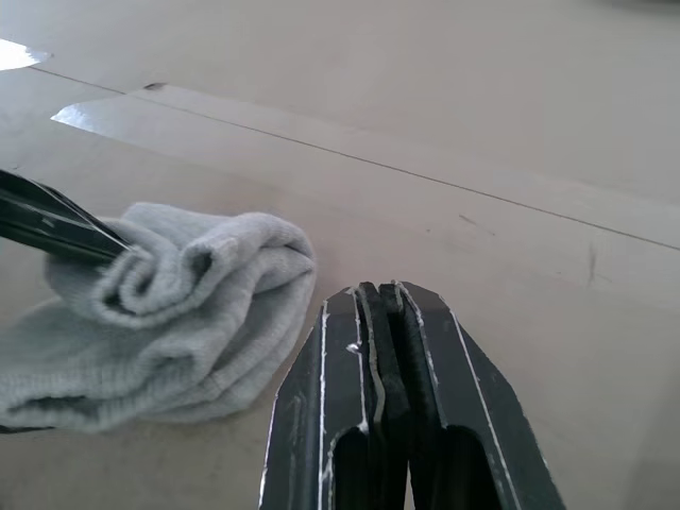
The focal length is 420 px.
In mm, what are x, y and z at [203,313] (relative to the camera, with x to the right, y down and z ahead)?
(-39, 18, 121)

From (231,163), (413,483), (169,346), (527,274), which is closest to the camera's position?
(413,483)

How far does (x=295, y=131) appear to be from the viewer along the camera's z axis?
0.234 m

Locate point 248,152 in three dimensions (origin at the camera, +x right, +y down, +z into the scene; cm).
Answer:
(-4.9, -5.5, 22.9)

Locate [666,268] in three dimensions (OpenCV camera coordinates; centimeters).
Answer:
(12.7, 0.6, 15.8)

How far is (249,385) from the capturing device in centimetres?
13.5

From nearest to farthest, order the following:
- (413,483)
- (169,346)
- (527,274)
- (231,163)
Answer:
(413,483) < (169,346) < (527,274) < (231,163)

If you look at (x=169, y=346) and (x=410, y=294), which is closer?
(x=410, y=294)

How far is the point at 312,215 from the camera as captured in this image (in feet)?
0.637

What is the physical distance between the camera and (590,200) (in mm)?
181

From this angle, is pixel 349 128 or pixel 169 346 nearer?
pixel 169 346

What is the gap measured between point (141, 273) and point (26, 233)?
4.0 centimetres

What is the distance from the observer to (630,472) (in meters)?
0.121

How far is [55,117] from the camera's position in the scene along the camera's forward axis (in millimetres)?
277

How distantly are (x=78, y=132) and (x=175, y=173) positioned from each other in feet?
0.302

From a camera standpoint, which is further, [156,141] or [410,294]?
[156,141]

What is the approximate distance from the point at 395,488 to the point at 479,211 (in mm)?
143

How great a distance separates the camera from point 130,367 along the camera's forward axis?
11.8 cm

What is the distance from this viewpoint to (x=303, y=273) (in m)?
0.154

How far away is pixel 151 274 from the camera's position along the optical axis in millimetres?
121

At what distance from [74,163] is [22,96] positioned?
10.6cm

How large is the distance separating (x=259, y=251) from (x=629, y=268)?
0.141m

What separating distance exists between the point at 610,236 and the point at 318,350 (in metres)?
0.156
